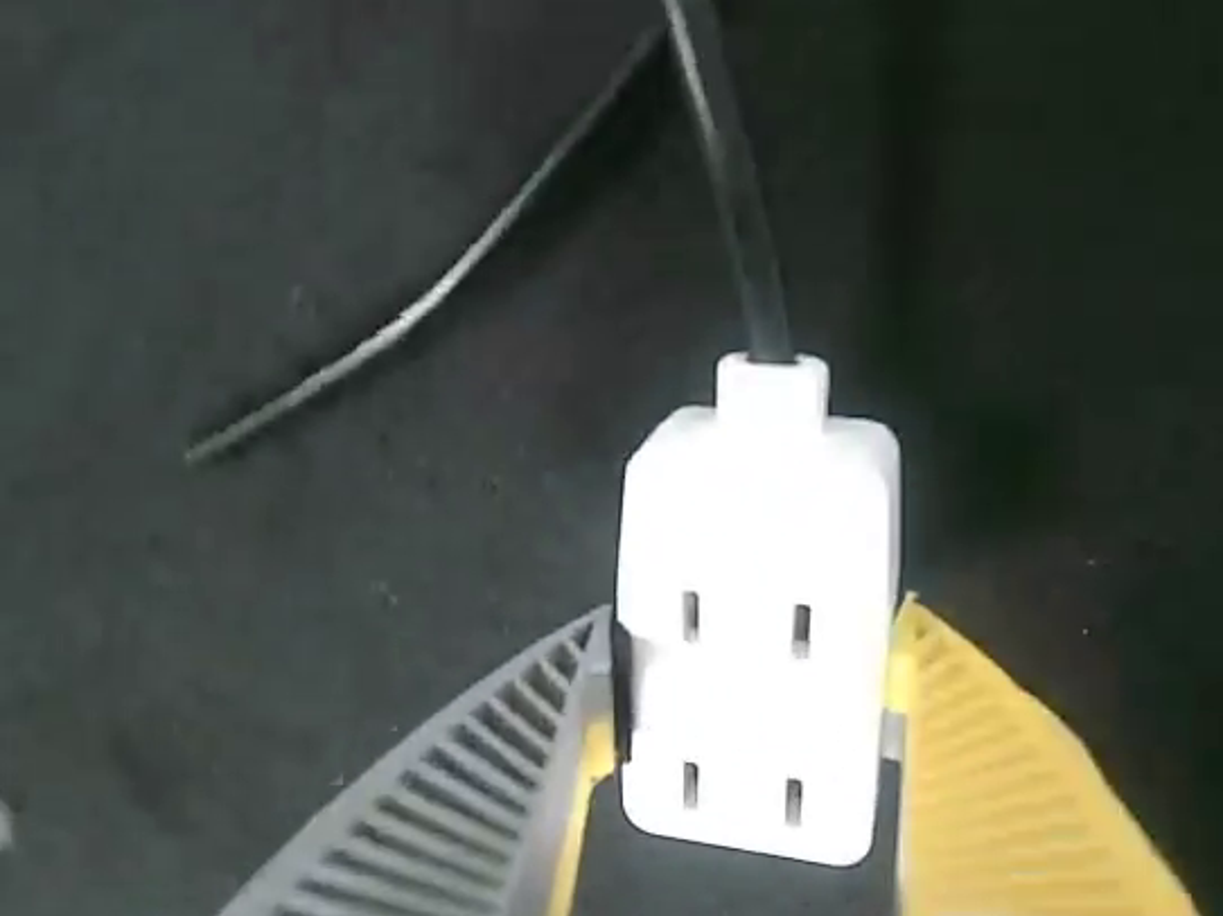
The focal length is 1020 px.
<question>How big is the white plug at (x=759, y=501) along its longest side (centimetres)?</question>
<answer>about 5.4 cm</answer>
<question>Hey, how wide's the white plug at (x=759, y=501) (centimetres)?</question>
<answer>about 2.9 cm</answer>
